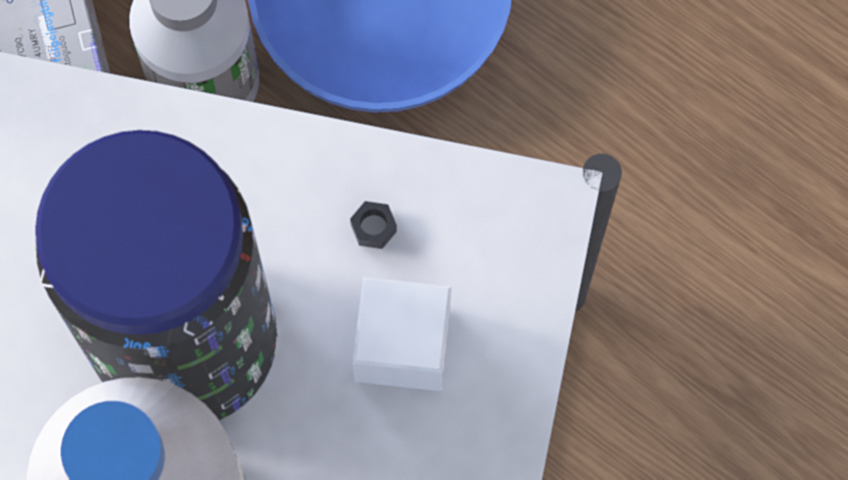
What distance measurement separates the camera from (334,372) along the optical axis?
829mm

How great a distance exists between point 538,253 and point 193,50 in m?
0.218

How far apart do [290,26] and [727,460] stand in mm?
297

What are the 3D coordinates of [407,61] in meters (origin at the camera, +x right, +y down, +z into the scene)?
(-0.008, -0.088, 1.063)

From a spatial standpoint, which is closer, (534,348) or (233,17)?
(534,348)

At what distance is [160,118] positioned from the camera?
858mm

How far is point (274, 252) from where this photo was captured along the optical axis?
0.843 m

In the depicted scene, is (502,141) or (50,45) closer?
(50,45)

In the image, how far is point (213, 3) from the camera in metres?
0.960

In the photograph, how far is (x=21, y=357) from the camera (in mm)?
830

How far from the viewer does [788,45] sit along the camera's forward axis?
3.511 feet

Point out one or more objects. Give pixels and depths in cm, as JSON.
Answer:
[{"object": "jar", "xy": [158, 267], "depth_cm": 68.2}, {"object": "nut", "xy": [373, 211], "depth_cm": 84.2}]

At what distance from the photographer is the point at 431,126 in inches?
41.63

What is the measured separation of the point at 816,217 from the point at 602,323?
4.61 inches

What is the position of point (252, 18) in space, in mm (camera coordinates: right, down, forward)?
(-81, -105, 1029)

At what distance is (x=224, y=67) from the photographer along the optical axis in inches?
38.98

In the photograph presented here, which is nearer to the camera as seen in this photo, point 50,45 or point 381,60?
point 50,45

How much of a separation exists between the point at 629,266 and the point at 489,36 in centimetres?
12.9
